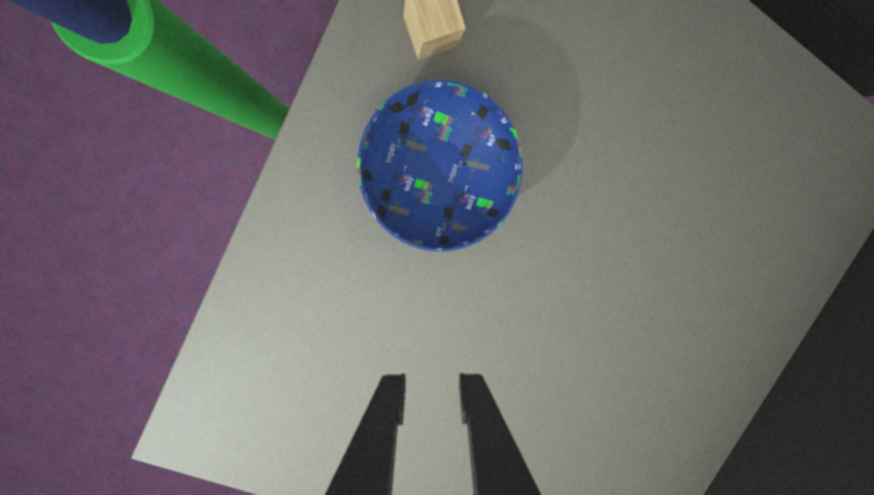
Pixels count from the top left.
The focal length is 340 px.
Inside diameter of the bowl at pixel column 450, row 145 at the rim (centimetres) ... 17.1
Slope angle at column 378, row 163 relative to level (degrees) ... 38
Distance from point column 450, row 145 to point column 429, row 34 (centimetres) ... 11.6
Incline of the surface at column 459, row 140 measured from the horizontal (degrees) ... 24
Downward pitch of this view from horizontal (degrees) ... 77
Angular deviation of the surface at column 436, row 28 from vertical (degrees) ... 90
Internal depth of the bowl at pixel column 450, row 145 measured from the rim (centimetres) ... 5.2
